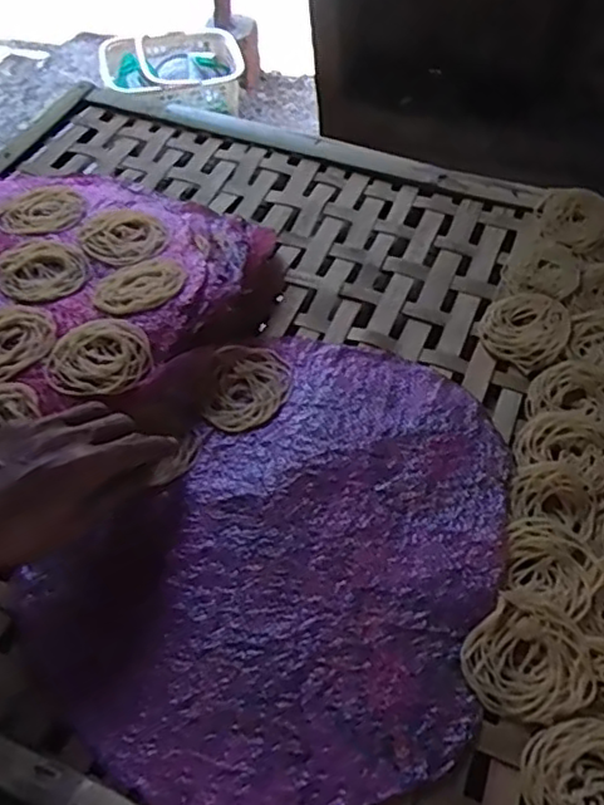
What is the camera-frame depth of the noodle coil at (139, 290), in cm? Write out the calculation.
Edge pixels: (92, 301), (186, 274)
Physical size across the view ~ 7.9 cm
Size in pixels = sqrt((186 - 92)**2 + (301 - 274)**2) = 98 px
Focal length ~ 700 px
Depth = focal length * physical size / size in pixels = 700 * 7.9 / 98 = 56.4 cm
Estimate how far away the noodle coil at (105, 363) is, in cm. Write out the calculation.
Edge pixels: (47, 361), (152, 360)
Physical size across the view ~ 7.9 cm
Size in pixels = sqrt((152 - 47)**2 + (361 - 360)**2) = 105 px
Depth = focal length * physical size / size in pixels = 700 * 7.9 / 105 = 52.7 cm
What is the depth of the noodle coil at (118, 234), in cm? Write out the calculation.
Edge pixels: (81, 247), (163, 225)
Physical size across the view ~ 7.6 cm
Size in pixels = sqrt((163 - 81)**2 + (247 - 225)**2) = 85 px
Depth = focal length * physical size / size in pixels = 700 * 7.6 / 85 = 62.6 cm
